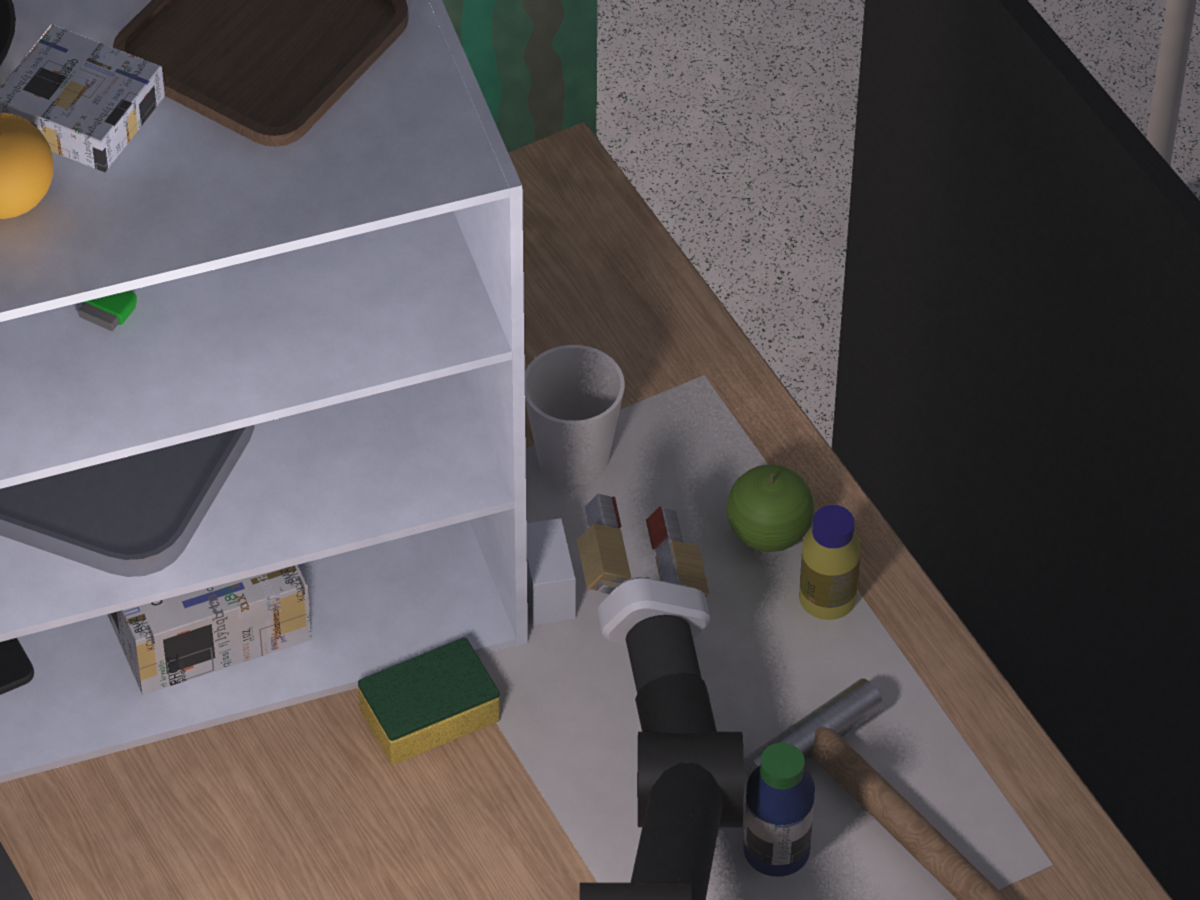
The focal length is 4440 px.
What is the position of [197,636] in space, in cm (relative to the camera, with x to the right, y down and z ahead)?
(-28.8, 13.3, 316.9)

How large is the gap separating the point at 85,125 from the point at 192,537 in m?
0.364

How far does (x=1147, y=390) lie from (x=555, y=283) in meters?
0.471

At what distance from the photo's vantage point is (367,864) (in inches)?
122.76

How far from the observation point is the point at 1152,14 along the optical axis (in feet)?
15.249

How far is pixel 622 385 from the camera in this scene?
10.751ft

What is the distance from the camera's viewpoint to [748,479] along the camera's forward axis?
3.263 metres

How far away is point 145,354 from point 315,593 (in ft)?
1.127

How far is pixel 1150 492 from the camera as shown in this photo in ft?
11.612

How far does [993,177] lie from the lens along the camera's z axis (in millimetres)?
3574

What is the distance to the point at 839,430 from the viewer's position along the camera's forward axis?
4.094 metres

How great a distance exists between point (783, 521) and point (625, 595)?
0.620 feet

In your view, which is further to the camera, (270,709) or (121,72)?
(270,709)

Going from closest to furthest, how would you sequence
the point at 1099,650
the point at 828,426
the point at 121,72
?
the point at 121,72, the point at 1099,650, the point at 828,426

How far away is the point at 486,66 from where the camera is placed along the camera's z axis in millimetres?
3449

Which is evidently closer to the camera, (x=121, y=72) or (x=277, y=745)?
(x=121, y=72)

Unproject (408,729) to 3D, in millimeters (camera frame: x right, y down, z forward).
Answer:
(-136, 198, 3145)
